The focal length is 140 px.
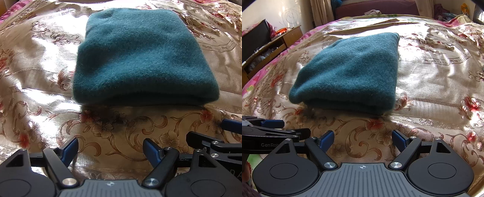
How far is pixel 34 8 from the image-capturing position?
49.2cm

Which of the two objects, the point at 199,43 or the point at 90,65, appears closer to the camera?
the point at 90,65

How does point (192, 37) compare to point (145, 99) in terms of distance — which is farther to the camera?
point (192, 37)

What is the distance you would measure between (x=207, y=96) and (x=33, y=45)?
36.2 cm

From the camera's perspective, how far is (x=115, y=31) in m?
0.21

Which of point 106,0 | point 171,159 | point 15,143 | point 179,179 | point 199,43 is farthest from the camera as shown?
point 106,0

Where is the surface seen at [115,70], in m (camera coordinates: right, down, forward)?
(-0.006, -0.034, 0.170)

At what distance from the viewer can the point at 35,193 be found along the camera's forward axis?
43 millimetres

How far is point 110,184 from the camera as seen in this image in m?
0.06

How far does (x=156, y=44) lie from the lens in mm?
201

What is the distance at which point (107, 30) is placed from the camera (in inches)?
8.40

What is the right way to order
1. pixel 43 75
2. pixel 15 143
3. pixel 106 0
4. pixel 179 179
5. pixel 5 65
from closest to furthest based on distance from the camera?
pixel 179 179
pixel 15 143
pixel 43 75
pixel 5 65
pixel 106 0

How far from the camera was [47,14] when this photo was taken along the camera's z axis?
0.38m

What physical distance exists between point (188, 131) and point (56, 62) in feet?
0.82

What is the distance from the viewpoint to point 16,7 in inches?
22.05

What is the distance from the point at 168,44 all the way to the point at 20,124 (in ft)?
0.81

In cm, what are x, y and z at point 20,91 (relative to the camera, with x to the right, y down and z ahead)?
(-16.2, -1.4, 18.3)

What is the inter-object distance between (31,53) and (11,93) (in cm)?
11.2

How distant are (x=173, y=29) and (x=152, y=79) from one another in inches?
5.42

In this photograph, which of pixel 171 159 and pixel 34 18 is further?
pixel 34 18

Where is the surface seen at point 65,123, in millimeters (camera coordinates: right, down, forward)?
(-73, 33, 174)

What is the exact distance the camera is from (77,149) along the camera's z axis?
131 millimetres

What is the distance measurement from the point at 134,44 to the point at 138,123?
114 mm
